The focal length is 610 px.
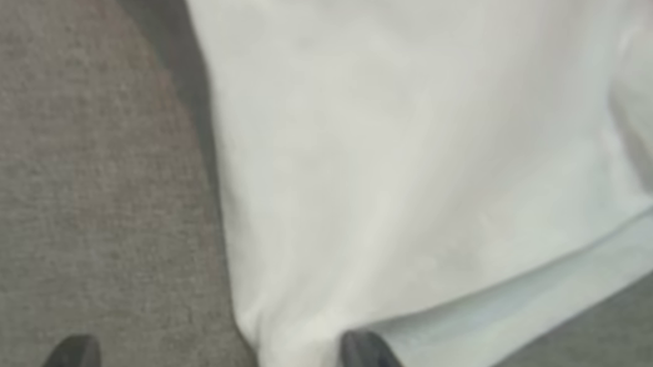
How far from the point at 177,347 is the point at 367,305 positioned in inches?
1.43

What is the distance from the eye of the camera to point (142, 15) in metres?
0.128

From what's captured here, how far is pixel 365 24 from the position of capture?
0.138 m

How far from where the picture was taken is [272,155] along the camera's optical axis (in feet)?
0.394

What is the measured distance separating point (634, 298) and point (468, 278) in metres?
0.045

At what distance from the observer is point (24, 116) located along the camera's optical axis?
111mm

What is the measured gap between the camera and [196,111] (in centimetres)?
12.3

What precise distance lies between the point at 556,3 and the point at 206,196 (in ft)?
0.296

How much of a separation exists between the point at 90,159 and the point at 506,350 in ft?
0.295

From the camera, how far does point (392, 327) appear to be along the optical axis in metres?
0.118

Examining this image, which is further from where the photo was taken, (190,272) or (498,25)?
(498,25)

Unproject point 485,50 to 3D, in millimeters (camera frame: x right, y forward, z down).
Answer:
(33, 145, -27)

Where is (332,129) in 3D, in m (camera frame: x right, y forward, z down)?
(0.001, 0.128, -0.010)

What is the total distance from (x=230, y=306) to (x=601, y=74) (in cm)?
9.5

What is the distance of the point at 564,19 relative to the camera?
0.494 feet

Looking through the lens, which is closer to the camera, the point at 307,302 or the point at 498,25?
the point at 307,302

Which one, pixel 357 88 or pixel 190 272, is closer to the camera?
pixel 190 272

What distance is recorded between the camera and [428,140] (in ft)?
0.438

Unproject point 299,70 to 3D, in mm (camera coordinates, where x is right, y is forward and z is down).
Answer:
(-6, 129, -22)

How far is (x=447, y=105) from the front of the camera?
138 millimetres

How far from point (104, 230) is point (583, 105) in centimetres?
10.3
